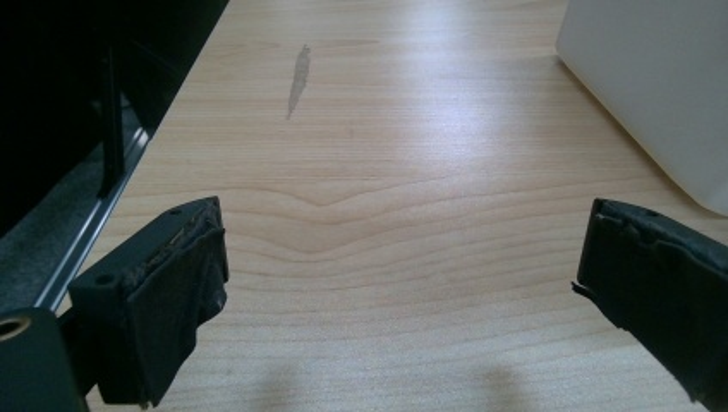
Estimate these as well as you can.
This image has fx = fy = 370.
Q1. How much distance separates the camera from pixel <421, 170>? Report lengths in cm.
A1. Close to 17.6 centimeters.

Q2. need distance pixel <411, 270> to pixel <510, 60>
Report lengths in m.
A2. Best guess: 0.182 meters.

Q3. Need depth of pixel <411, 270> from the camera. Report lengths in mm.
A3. Looks like 139 millimeters.

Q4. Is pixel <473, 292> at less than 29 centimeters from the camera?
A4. Yes

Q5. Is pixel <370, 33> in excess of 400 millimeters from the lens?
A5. No

